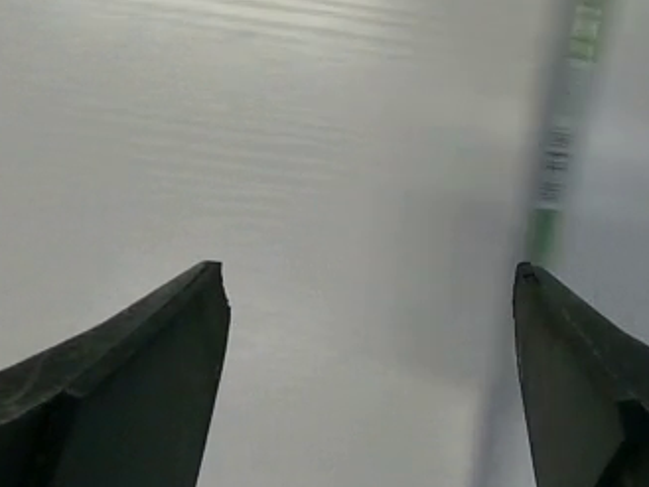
**Question:** How far does the thin green stick at [567, 89] sit from the spot at [576, 332] in centimetres? Format: JSON
**Answer:** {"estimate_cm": 15.7}

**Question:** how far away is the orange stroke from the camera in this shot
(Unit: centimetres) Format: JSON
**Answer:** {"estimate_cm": null}

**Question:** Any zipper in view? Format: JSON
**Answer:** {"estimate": false}

